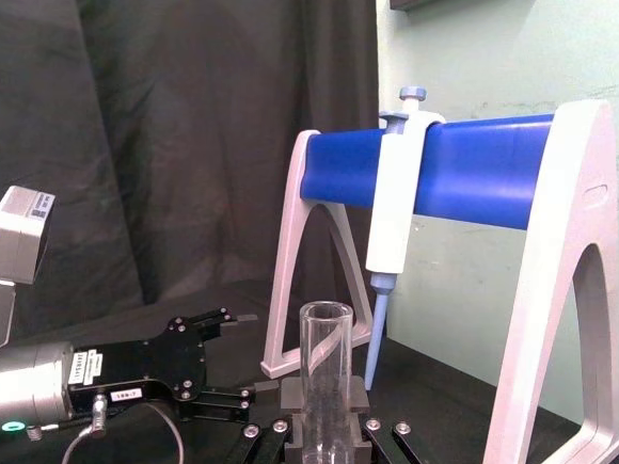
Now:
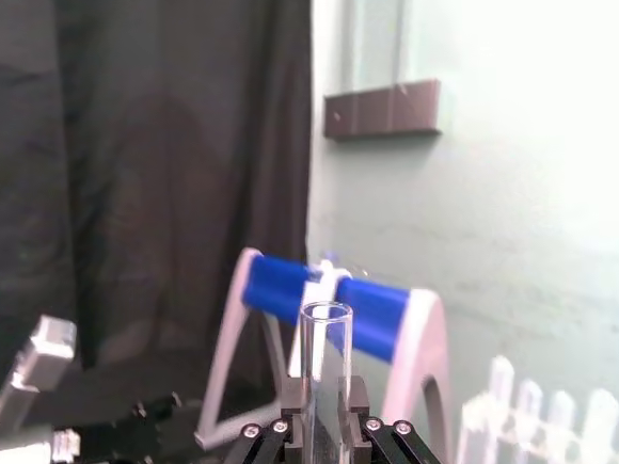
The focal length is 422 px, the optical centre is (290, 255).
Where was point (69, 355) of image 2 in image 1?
[42, 234]
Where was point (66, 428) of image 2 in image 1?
[90, 348]
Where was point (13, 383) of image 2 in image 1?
out of view
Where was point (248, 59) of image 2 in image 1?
out of view
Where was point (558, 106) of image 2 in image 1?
out of view
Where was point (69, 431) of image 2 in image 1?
[92, 351]
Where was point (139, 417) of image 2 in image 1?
[175, 332]
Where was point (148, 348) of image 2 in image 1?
[211, 281]
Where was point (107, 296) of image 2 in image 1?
[159, 224]
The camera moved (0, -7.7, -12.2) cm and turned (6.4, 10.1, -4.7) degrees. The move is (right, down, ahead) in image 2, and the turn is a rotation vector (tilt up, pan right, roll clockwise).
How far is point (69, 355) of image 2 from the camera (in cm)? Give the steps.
Same point in image 1: (42, 234)
Lens distortion: small
With the camera's turn undone = (42, 234) rotated by (-6.4, -10.1, 4.7) degrees = (-69, 255)
Disparity in x = -69 − 69 = -138 px
Pixels from centre = -69 − 290 = -359 px
Depth = (focal length × move right − pixels from centre × move ahead) ÷ disparity = (422 × 0 − (-359) × (-12.2)) ÷ (-138) = (0 − 4379.8) ÷ (-138) = -4379.8 ÷ (-138) = 31.7 cm
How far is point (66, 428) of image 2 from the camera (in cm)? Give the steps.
Same point in image 1: (90, 348)
Lens distortion: small
With the camera's turn undone = (90, 348) rotated by (-6.4, -10.1, 4.7) degrees = (-30, 390)
Disparity in x = -30 − 66 = -96 px
Pixels from centre = -30 − 290 = -320 px
Depth = (focal length × move right − pixels from centre × move ahead) ÷ disparity = (422 × 0 − (-320) × (-12.2)) ÷ (-96) = (0 − 3904) ÷ (-96) = -3904 ÷ (-96) = 40.7 cm
